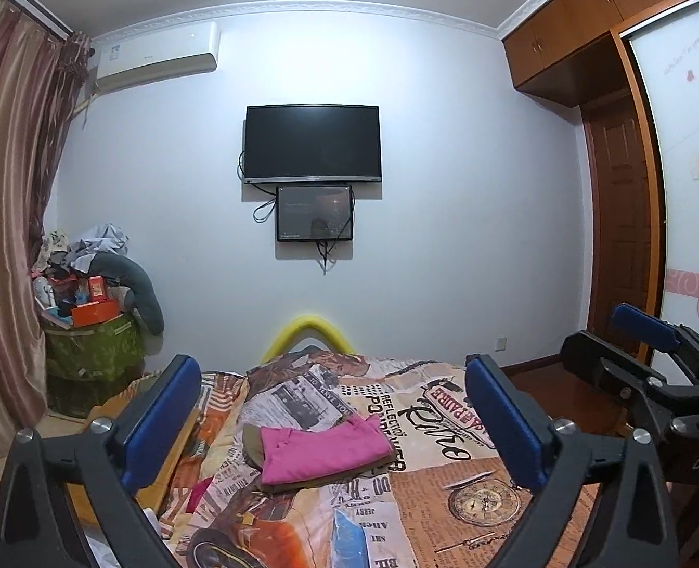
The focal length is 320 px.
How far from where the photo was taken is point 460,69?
5.536 ft

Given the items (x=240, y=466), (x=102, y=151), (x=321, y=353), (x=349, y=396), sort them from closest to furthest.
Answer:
(x=240, y=466)
(x=349, y=396)
(x=321, y=353)
(x=102, y=151)

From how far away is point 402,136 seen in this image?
5.559 feet

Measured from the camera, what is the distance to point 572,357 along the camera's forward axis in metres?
0.11

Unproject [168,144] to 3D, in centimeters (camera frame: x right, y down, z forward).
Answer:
(-103.3, -78.9, 149.1)

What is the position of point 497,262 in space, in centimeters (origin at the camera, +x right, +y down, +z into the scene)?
(95.9, -12.6, 190.8)

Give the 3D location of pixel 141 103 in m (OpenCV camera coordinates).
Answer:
(-1.263, -1.095, 1.417)

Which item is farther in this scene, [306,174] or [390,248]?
[390,248]

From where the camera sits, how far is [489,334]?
1975 millimetres

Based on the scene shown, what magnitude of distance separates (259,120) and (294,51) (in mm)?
544

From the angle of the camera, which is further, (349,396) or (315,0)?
(315,0)

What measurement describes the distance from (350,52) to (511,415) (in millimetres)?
2060

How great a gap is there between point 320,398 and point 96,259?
137.8 cm

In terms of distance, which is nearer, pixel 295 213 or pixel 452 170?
pixel 295 213

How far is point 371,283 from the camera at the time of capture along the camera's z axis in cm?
178.4

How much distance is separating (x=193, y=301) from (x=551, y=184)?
2500mm

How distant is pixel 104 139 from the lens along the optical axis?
4.599 feet

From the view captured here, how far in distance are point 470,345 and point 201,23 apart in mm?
2762

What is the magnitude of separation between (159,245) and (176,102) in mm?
863

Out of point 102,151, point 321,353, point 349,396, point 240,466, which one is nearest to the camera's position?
point 240,466

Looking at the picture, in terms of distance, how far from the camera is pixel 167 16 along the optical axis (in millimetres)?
1270

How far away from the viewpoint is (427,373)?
93.4cm

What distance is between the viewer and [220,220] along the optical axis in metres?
1.61
